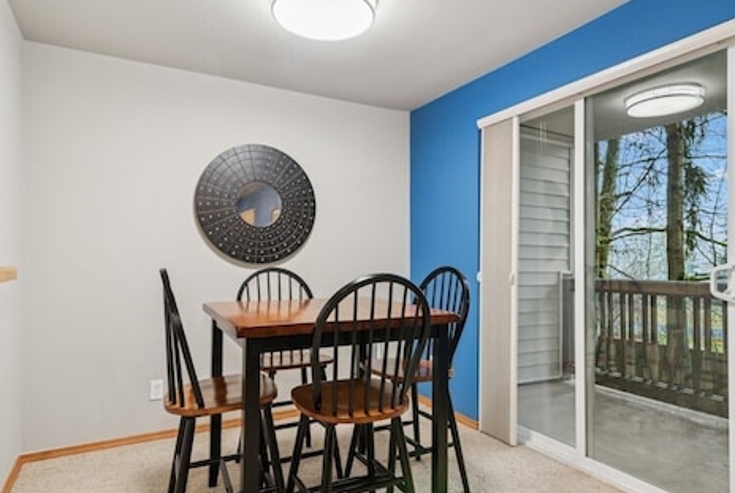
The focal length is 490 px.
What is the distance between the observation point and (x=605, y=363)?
98.5 inches

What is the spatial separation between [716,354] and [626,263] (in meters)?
0.60

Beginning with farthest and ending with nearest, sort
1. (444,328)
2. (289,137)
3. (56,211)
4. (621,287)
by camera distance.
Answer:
(289,137), (56,211), (621,287), (444,328)

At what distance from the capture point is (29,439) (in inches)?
109

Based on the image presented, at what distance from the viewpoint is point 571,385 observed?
2.67 meters

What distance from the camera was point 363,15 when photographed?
228cm

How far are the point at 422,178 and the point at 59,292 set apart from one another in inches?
105

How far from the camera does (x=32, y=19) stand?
8.86 feet

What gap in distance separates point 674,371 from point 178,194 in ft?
9.92

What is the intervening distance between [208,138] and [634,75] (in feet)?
8.43

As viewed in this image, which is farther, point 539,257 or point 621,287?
point 539,257

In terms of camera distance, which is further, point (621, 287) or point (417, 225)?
point (417, 225)

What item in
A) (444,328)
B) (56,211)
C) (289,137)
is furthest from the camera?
(289,137)

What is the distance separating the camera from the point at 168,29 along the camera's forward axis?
2.77m

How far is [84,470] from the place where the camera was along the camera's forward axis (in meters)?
2.61

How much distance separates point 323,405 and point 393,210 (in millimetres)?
2525

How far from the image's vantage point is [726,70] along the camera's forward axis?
78.9 inches

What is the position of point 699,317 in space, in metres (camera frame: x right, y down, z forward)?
(1.48, 0.32, 2.09)

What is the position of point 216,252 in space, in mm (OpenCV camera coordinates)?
(-1023, 51, 3347)

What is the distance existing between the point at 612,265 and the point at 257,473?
2.00 metres

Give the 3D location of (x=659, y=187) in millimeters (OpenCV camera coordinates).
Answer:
(1407, -278, 2304)

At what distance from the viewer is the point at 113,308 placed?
305 cm

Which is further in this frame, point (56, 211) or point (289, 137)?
point (289, 137)
